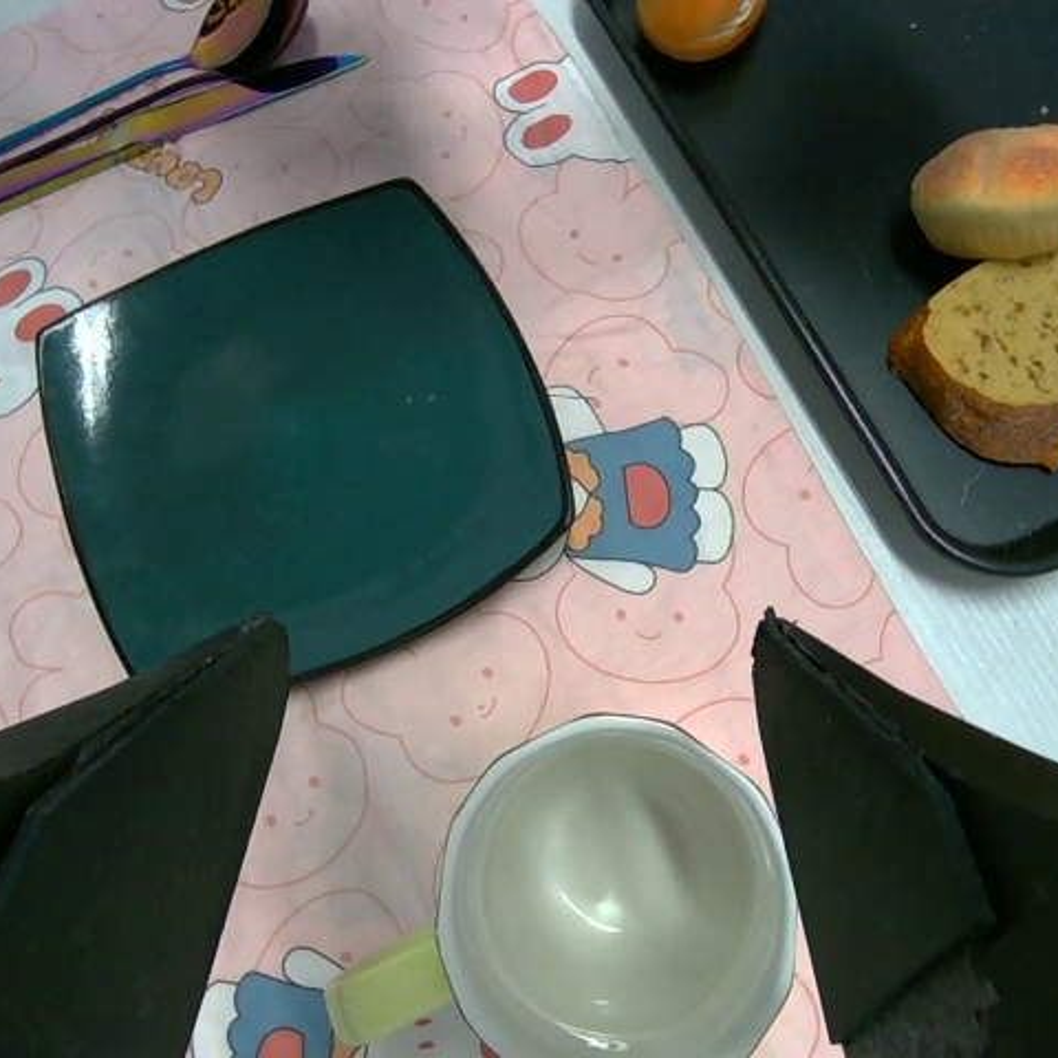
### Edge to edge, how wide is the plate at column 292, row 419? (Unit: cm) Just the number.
18.8

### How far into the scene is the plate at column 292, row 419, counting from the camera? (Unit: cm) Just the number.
34.0

